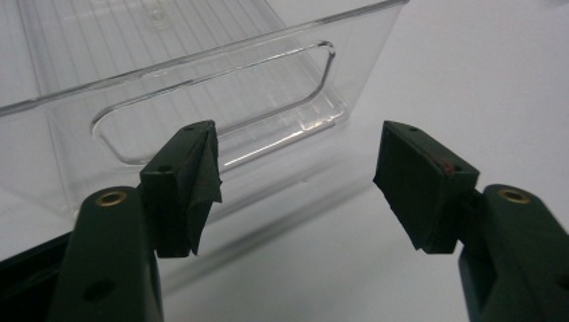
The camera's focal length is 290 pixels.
[INFO] depth reading for the spot at pixel (286,240): 14.0 centimetres
[INFO] the spot at pixel (379,209) distance from lens: 15.2 centimetres
[INFO] distance camera to the spot at pixel (144,58): 18.1 centimetres
[INFO] distance from camera to the spot at pixel (487,130): 18.4 centimetres
[INFO] camera depth of the spot at pixel (538,118): 19.3 centimetres
[INFO] distance from camera to the spot at pixel (409,290): 13.5 centimetres
